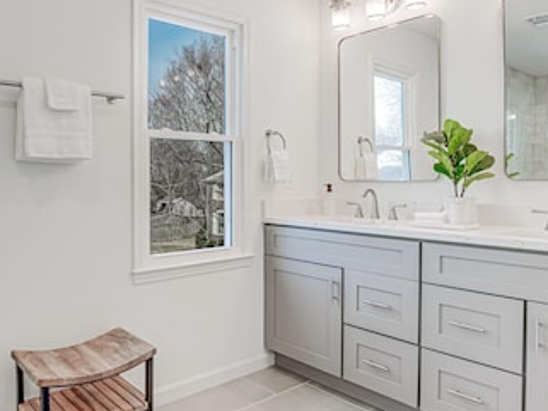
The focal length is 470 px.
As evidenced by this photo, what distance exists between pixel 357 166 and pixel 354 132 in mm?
220

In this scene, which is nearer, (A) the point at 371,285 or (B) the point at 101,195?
(B) the point at 101,195

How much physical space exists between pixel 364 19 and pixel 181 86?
4.23ft

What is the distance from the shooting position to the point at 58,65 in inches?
75.5

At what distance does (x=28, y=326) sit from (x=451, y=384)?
1.84m

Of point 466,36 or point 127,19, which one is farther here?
point 466,36

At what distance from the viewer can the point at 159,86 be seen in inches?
96.7

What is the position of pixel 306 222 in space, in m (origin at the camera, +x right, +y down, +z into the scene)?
(0.15, 0.09, 2.76)

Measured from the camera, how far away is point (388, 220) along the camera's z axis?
2.99 m

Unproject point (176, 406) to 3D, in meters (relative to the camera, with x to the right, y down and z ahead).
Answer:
(-0.52, 1.03, 2.41)

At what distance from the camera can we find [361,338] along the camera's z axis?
2551mm

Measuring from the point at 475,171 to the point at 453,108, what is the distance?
1.41 ft

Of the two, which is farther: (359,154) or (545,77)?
(359,154)

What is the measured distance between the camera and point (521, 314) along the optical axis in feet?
6.85

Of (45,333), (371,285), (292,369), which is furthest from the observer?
(292,369)

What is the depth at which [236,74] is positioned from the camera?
2.79 m

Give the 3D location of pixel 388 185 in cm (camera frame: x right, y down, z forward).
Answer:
(65, -13, 306)

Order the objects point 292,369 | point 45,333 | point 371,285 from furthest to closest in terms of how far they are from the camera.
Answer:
point 292,369
point 371,285
point 45,333

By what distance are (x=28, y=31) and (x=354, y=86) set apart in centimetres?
204

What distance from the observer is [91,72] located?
6.69 ft

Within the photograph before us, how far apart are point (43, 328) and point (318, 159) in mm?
2090

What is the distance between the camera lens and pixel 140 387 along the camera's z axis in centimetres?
232

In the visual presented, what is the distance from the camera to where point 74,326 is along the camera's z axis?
2041mm
